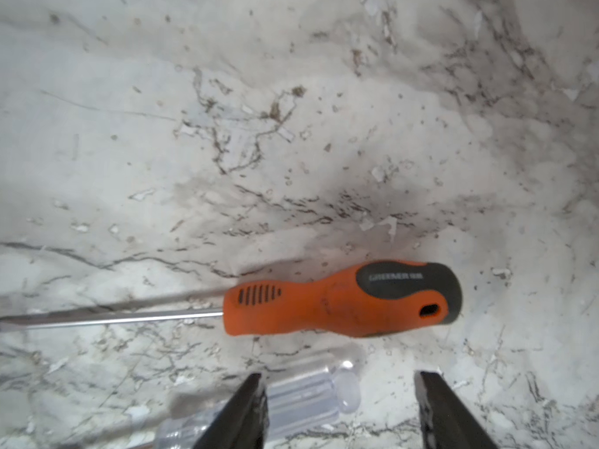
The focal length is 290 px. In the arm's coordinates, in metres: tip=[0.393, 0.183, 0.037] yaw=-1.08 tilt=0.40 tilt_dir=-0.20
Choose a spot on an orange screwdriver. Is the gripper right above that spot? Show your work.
Orange screwdriver: at (323, 298)
Spot straight below the gripper: (320, 348)
Error right in the picture ≈ -0.002 m
Error up in the picture ≈ 0.026 m
Picture right, in the arm's axes = (cos(yaw), sin(yaw)) = (cos(-1.08), sin(-1.08)) = (0.471, -0.882)
Picture up, in the arm's axes = (-sin(yaw), cos(yaw)) = (0.882, 0.471)
Move = error right × picture right + error up × picture up = -0.002 × (0.471, -0.882) + 0.026 × (0.882, 0.471) = (0.022, 0.014) m
Goal = tip + move = (0.393, 0.183) + (0.022, 0.014) = (0.415, 0.197) m
Distance to move = √(0.022² + 0.014²) = 0.026 m
Lined up (within 0.02 m)? 0.026 ≥ 0.02, so no
